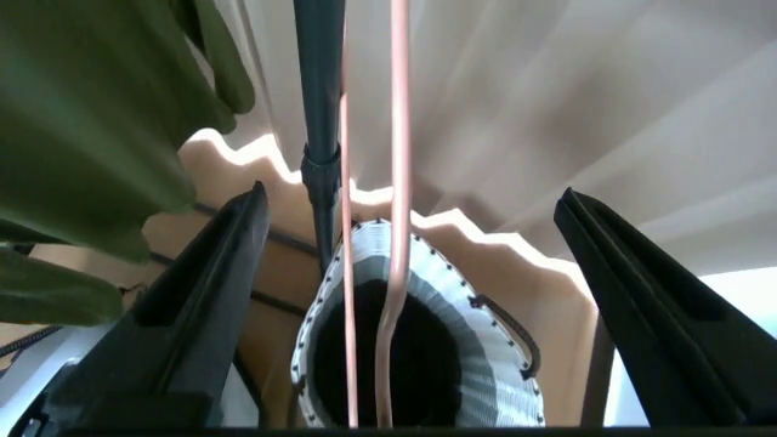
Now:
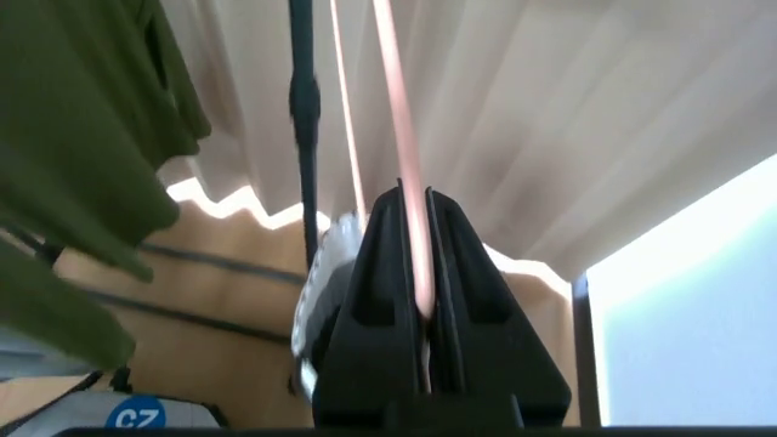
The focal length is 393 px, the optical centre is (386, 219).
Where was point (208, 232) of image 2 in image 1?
[225, 180]
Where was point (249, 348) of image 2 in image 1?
[258, 309]
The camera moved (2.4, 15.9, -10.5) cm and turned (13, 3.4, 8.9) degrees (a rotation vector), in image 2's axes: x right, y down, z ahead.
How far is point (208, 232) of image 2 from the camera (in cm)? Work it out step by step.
In image 1: (225, 180)
Lens distortion: small
Corrected for the turn = (225, 180) rotated by (-13, -3.4, -8.9) degrees = (198, 298)
Disparity in y = 298 - 232 = 66 px
Pixels from centre = 298 - 219 = 79 px
Depth = (focal length × move down - pixels from centre × move ahead) / disparity = (393 × 15.9 - 79 × (-10.5)) / 66 = (6248.7 - (-829.5)) / 66 = 7078.2 / 66 = 107.2 cm
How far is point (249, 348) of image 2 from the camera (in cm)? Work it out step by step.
In image 1: (258, 309)
Lens distortion: small
Corrected for the turn = (258, 309) rotated by (-13, -3.4, -8.9) degrees = (243, 436)
Disparity in y = 436 - 348 = 88 px
Pixels from centre = 436 - 219 = 217 px
Depth = (focal length × move down - pixels from centre × move ahead) / disparity = (393 × 15.9 - 217 × (-10.5)) / 88 = (6248.7 - (-2278.5)) / 88 = 8527.2 / 88 = 96.9 cm
